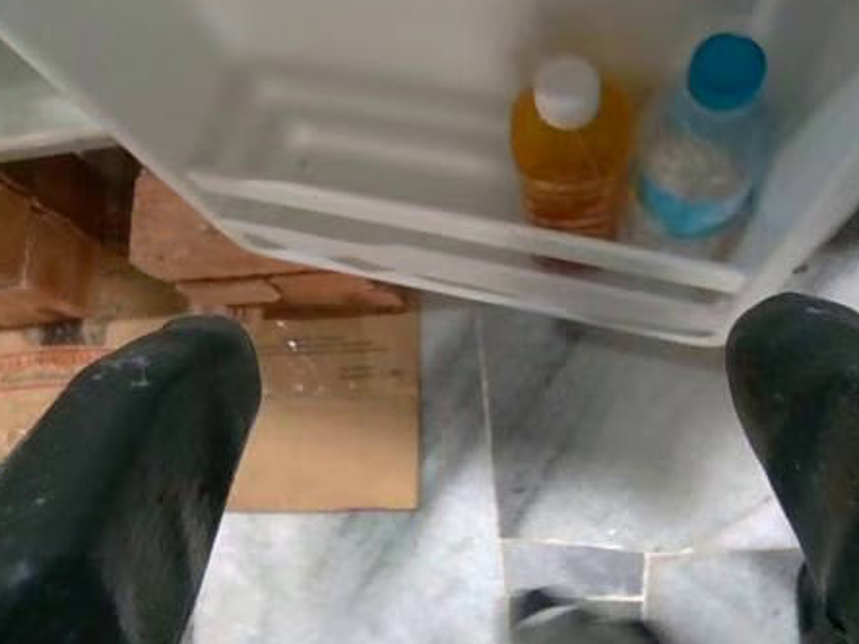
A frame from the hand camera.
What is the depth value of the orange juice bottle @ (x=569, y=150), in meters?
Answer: 0.414 meters
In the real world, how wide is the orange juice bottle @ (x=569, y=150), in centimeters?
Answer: 6.4 centimeters
